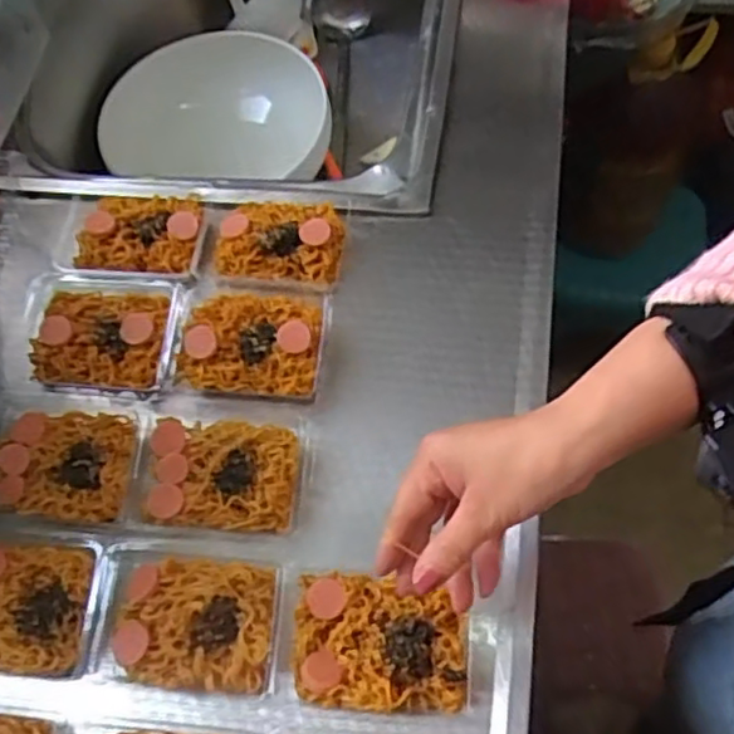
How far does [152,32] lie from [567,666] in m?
1.03

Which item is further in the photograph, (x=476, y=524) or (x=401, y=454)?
(x=401, y=454)

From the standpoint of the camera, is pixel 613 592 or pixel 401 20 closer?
pixel 401 20

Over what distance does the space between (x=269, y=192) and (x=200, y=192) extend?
5.5cm

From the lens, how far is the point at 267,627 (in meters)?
0.46

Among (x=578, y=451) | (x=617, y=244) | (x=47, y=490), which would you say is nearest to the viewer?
(x=578, y=451)

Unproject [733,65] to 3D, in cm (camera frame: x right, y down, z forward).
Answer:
(61.6, -50.6, 131.4)

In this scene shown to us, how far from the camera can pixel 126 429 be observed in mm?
527

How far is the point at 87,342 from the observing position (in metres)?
0.56

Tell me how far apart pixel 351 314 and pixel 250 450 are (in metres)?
0.13

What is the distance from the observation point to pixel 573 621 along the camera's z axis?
3.844 ft

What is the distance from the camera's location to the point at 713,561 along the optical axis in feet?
4.03

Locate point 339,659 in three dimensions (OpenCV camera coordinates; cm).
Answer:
(-1.6, 16.9, 45.2)

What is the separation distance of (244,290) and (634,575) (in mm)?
870

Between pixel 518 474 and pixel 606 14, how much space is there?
1.868 ft

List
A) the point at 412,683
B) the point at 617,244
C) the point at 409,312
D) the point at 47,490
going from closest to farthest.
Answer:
the point at 412,683
the point at 47,490
the point at 409,312
the point at 617,244

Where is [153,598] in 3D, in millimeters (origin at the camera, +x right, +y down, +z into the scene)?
(-128, 139, 470)

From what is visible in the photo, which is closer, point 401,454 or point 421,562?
point 421,562

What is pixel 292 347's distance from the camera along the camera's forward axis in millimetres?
535

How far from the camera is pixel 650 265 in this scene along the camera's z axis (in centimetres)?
119.6

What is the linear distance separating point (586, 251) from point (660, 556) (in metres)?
0.48

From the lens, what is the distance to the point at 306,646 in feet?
1.49

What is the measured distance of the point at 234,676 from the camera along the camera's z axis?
0.45 metres
